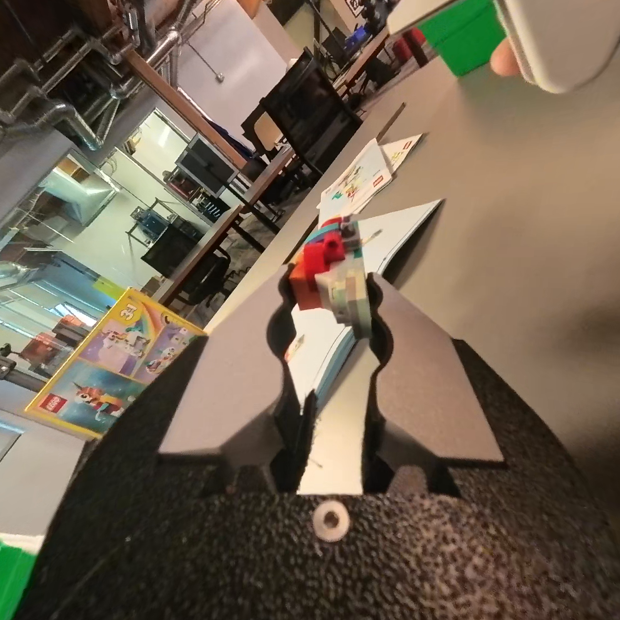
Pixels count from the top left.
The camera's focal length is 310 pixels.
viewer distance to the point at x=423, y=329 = 3.8 inches
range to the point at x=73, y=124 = 162.9 inches
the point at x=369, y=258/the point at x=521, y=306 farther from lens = The point at x=369, y=258
